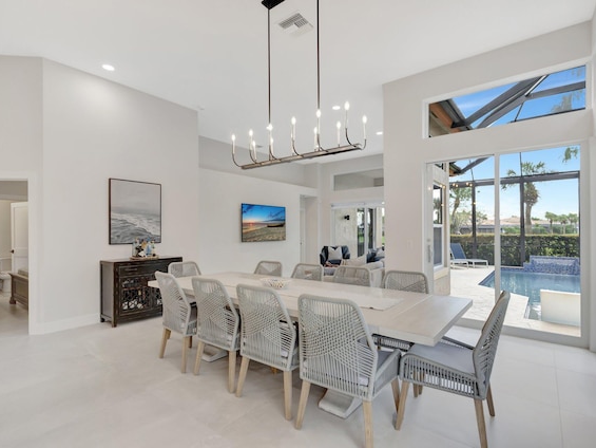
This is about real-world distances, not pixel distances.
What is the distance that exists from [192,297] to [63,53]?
3.24 metres

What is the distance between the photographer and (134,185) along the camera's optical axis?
4.80 m

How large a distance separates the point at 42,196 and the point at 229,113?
307 cm

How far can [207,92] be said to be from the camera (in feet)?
16.2

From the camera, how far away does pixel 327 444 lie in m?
1.95

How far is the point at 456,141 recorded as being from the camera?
4.18 m

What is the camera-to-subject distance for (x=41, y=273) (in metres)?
3.98

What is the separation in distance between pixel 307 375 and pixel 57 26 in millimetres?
4087

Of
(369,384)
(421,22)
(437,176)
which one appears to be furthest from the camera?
(437,176)

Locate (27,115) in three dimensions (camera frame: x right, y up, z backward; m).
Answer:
(-3.26, 1.31, -3.97)

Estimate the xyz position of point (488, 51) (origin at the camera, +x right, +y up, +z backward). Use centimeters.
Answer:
(224, 202, -386)

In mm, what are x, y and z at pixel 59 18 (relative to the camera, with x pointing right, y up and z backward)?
(-2339, 2014, -3229)

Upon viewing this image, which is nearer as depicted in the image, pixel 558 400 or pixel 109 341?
pixel 558 400

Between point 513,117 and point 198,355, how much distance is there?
4253mm

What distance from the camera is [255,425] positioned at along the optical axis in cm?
214

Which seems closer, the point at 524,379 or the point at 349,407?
the point at 349,407

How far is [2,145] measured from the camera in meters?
3.93

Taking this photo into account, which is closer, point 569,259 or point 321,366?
point 321,366

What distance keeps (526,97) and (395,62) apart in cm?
156

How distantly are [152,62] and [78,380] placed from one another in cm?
355

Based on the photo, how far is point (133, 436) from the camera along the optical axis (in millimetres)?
2028

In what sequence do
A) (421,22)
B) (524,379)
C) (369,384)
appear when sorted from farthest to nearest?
(421,22)
(524,379)
(369,384)

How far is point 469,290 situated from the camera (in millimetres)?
4425
